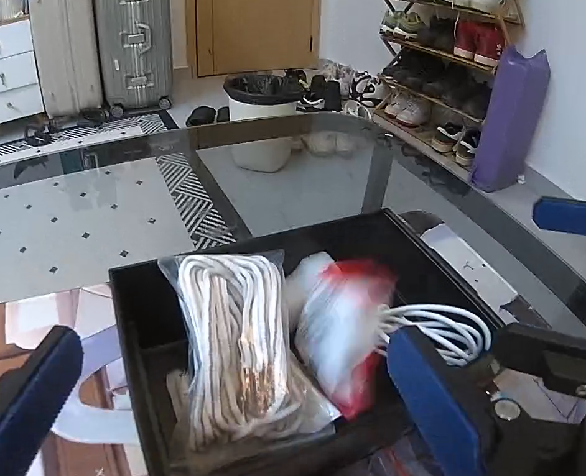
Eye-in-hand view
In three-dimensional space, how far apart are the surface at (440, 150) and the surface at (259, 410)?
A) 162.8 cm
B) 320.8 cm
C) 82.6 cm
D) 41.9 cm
A
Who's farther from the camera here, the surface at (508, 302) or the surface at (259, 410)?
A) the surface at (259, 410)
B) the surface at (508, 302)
B
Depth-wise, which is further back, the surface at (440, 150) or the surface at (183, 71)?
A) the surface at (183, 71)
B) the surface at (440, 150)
A
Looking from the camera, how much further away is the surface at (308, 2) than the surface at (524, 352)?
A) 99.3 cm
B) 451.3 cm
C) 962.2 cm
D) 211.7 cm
D
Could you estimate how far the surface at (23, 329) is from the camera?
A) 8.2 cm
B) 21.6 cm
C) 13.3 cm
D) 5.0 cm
B
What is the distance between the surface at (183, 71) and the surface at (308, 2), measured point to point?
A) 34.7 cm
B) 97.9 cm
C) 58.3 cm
B
